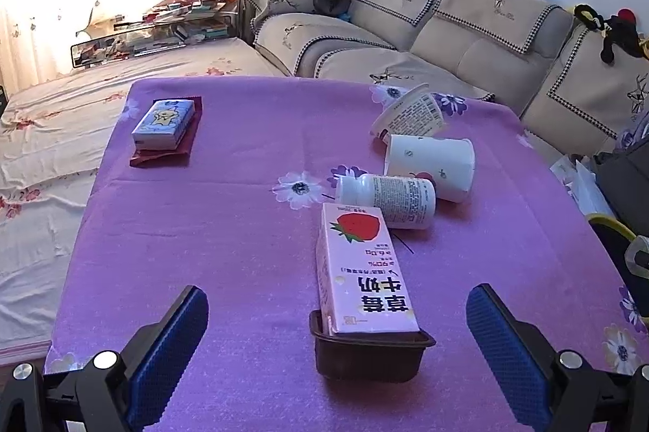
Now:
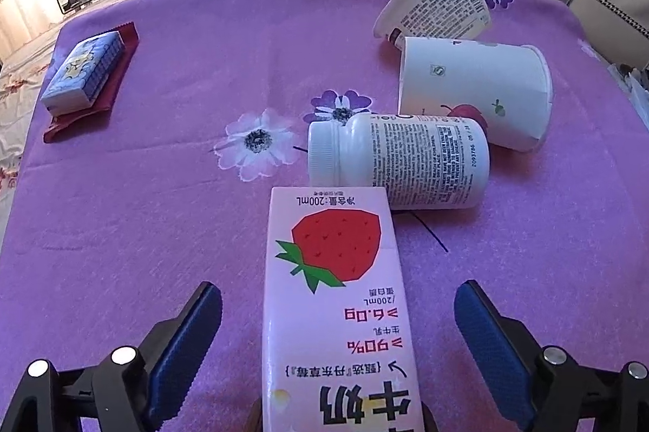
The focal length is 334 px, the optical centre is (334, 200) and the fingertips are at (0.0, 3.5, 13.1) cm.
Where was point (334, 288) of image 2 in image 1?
[359, 242]
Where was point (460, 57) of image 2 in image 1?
[422, 146]
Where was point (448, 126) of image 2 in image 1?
[413, 181]
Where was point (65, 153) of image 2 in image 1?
[152, 176]
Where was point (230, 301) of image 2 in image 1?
[289, 270]
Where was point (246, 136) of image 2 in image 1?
[292, 185]
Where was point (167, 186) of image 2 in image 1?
[242, 206]
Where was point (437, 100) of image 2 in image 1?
[407, 170]
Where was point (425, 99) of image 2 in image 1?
[400, 169]
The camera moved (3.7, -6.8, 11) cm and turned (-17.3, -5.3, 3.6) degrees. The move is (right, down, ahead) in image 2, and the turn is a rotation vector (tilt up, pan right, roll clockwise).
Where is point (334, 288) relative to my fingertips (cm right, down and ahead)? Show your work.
Same point in image 1: (359, 242)
Lens distortion: small
Without the rotation = (359, 242) rotated by (17.3, 5.3, -3.6) degrees = (390, 137)
Shift in y = 137 - 288 = -151 px
Pixels from centre = 137 - 200 = -63 px
Depth = (focal length * move down - pixels from centre * move ahead) / shift = (334 * (-6.8) - (-63) * 11) / (-151) = (-2271.2 - (-693)) / (-151) = -1578.2 / (-151) = 10.5 cm
Right of the camera = (x - centre x) * depth / focal length = (334 - 334) * 10.5 / 334 = 0.0 cm
Down from the camera = (y - centre y) * depth / focal length = (288 - 200) * 10.5 / 334 = 2.8 cm
Offset = (right, down, depth) - fingertips = (0.0, 2.8, 10.5) - (0.0, 3.5, 13.1) = (0.0, -0.7, -2.6) cm
Would the fingertips close on that exact spot? maybe
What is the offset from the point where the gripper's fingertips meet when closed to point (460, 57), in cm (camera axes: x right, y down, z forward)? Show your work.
Same point in image 1: (422, 146)
Lens distortion: too large to triangulate
Depth ~ 14.6 cm
Right of the camera ~ 6.3 cm
Down from the camera ~ -7.1 cm
Offset = (right, down, depth) - fingertips = (6.3, -7.1, 14.6) - (0.0, 3.5, 13.1) = (6.3, -10.6, 1.5) cm
Would the fingertips close on that exact spot? no
